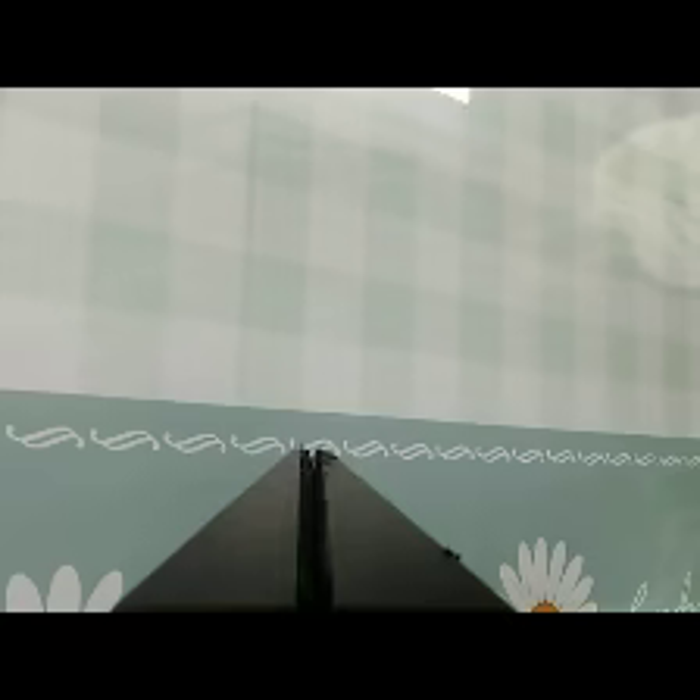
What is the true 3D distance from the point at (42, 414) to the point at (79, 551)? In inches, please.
About 2.4 inches

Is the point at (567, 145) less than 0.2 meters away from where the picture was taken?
No

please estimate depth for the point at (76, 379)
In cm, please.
About 32.0 centimeters

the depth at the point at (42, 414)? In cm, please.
About 31.1 centimeters

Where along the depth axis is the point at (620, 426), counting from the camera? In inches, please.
About 21.7 inches

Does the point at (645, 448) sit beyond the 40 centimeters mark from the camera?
Yes

